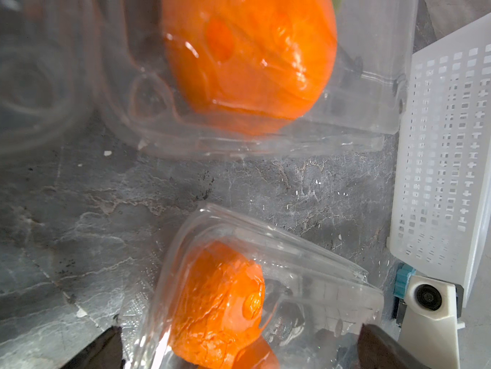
In this wrist-cam shot, is the white perforated basket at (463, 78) on the left or the right side of the fingers?
Answer: right
If the hand keeps moving straight where it points, how far until the fingertips are level with the white perforated basket? (in metres) Leave out the unit.
Answer: 0.244
